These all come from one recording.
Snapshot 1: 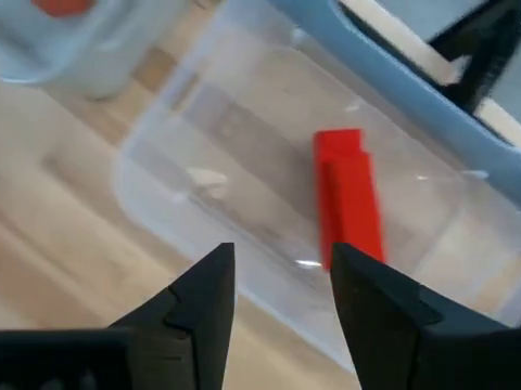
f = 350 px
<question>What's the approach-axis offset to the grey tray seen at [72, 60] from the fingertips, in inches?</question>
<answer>2.8</answer>
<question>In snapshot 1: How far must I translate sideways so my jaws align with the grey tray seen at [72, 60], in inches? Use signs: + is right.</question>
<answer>-3.6</answer>
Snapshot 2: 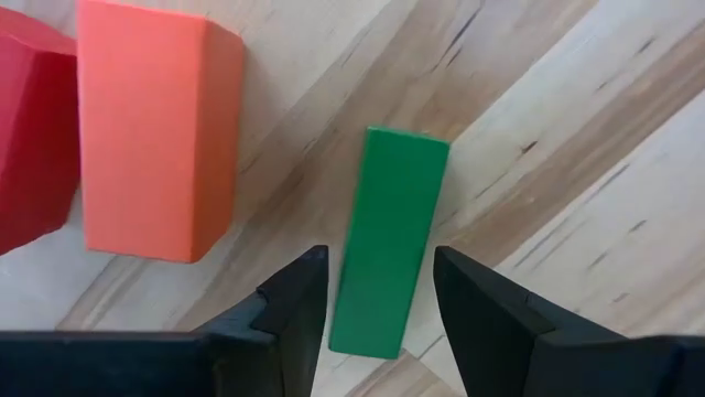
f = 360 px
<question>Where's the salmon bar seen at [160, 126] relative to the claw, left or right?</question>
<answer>left</answer>
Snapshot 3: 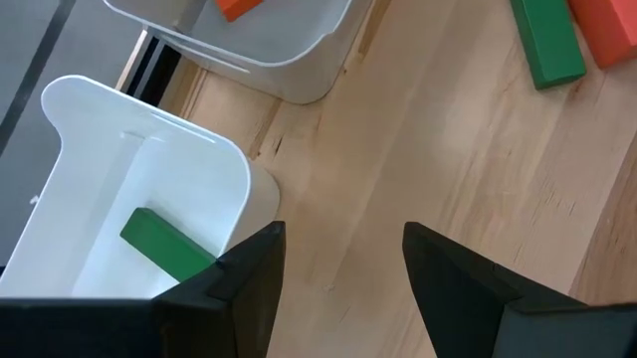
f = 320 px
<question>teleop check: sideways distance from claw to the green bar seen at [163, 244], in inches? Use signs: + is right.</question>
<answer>-4.8</answer>
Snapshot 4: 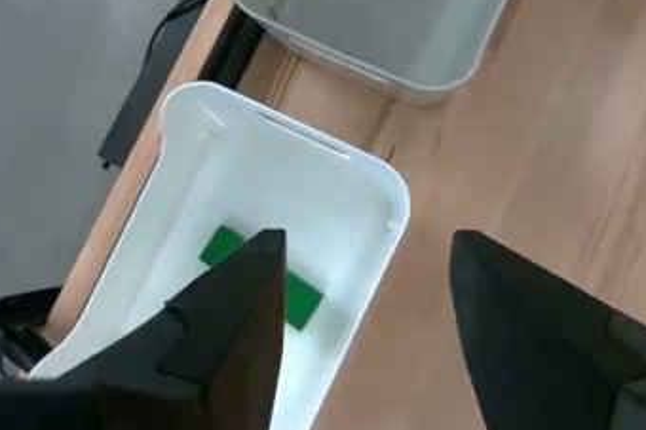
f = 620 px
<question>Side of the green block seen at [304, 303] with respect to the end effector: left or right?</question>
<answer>left</answer>
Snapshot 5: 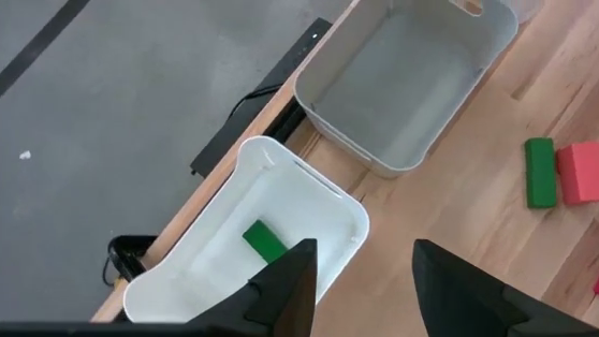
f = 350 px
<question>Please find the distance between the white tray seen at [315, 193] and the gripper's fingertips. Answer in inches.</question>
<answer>10.5</answer>
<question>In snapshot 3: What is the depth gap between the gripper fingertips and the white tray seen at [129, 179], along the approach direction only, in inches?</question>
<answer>5.4</answer>
